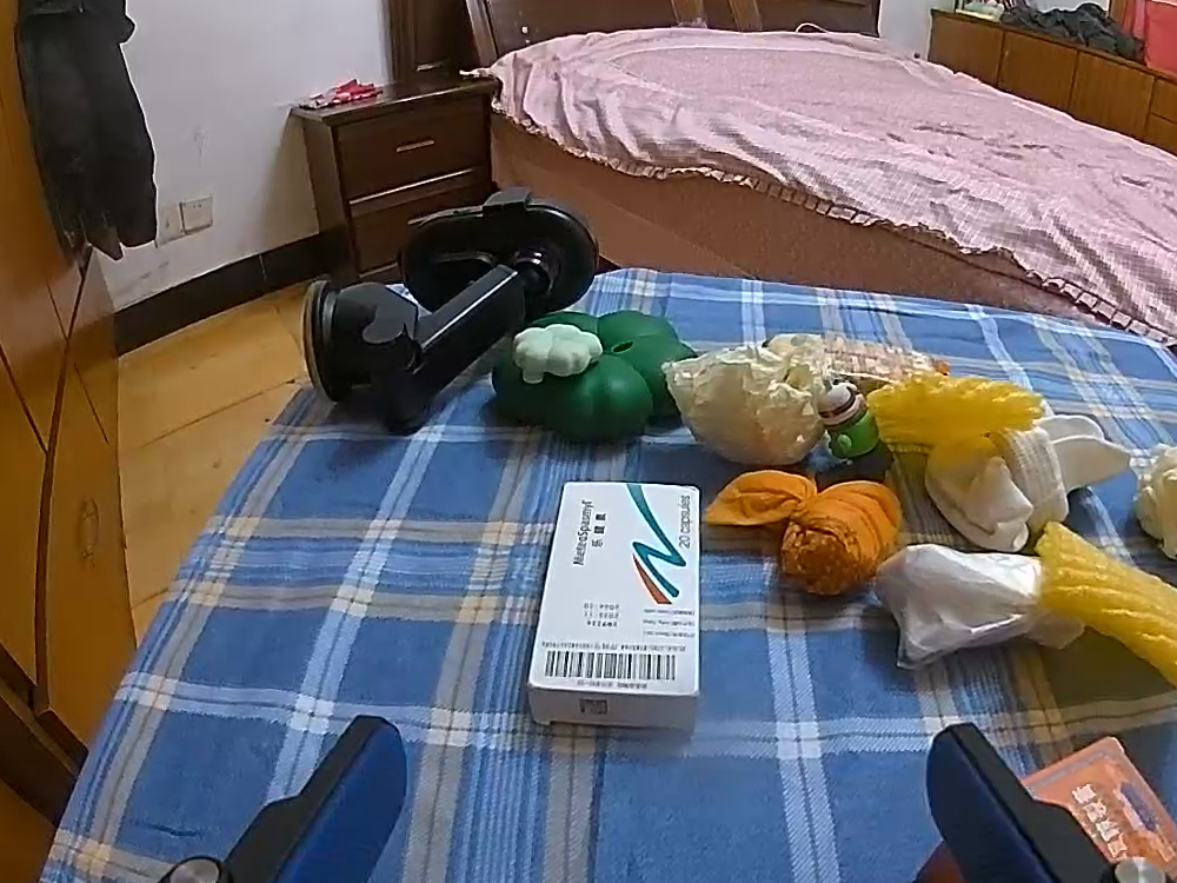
Would panning the wrist camera slightly left bring the orange crumpled wad nearer the image centre? No
Drag the orange crumpled wad horizontally toward the nearest side edge of the frame. Which of its sides is at the front, right or left? Right
